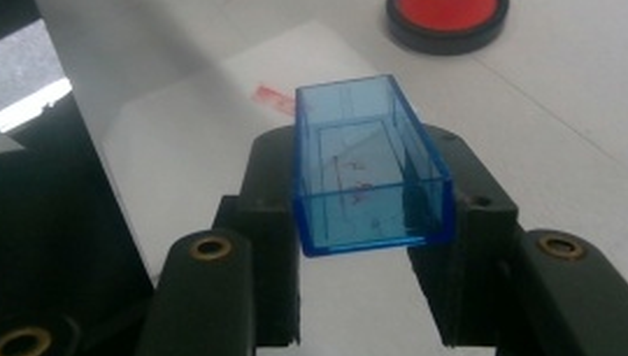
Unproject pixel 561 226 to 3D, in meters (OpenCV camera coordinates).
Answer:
(0.102, 0.020, 0.211)

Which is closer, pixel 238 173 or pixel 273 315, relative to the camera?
pixel 273 315

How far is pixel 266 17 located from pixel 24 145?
0.600 ft

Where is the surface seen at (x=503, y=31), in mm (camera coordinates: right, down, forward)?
(107, -83, 281)

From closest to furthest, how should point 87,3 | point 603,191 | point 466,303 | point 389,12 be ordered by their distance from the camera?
point 466,303 < point 603,191 < point 389,12 < point 87,3

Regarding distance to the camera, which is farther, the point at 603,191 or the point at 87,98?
the point at 87,98

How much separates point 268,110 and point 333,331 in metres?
0.12

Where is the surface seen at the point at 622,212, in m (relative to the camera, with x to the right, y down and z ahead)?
(0.127, 0.014, 0.211)

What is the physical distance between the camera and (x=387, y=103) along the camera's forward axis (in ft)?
0.38

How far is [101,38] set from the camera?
1.074 ft

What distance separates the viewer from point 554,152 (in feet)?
0.76

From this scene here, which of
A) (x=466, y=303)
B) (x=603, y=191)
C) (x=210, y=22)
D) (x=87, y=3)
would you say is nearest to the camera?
(x=466, y=303)

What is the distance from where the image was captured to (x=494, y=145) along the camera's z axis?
0.784ft

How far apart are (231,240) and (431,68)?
0.22 m

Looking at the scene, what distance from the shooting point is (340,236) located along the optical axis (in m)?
0.08

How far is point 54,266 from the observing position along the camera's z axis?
24.4 centimetres

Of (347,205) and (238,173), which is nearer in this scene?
(347,205)

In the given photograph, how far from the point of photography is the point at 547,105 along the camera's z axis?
24.7cm

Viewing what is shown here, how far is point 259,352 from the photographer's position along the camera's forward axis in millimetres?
201

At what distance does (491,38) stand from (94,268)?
0.24 m

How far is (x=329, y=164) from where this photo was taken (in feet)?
0.30

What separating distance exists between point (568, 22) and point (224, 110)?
0.20 meters

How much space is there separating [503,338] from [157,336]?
0.167ft
